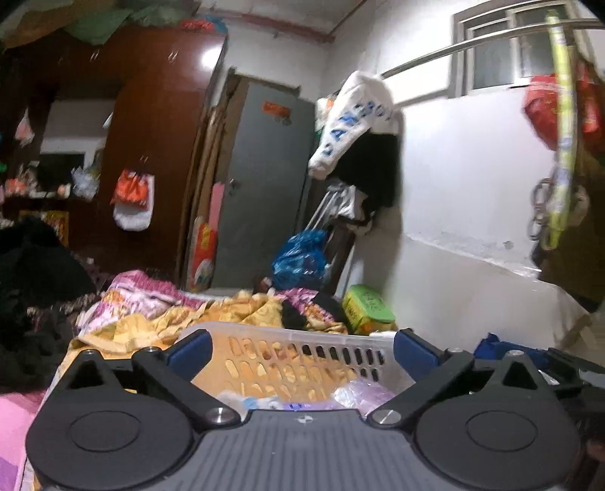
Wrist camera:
Tell me whether the spot at pixel (445, 157) is closer to the camera than the spot at pixel (199, 241). Write 1 for yes and 0 for no.
1
At what distance from the camera does the spot at pixel (425, 310) appear?
About 1.07 meters.
What's the 3D distance the spot at pixel (199, 241) to the spot at pixel (445, 157)?
About 2.01 meters.
In this picture, how far from the camera is the spot at pixel (168, 267)?
About 2.16 meters.
Kindly provide the distance between the spot at pixel (168, 267) and the spot at pixel (335, 316).
About 1.59 meters.
From where the camera is, is the spot at pixel (335, 316) the more distant one compared to the spot at pixel (306, 113)? Write 1 for yes and 0 for no.
0
How much distance lies between the spot at pixel (522, 238) and the spot at pixel (425, 310), point to point?
About 0.50 meters.
How far off is the spot at pixel (522, 238) from whoever took this picture?
About 0.69 meters.
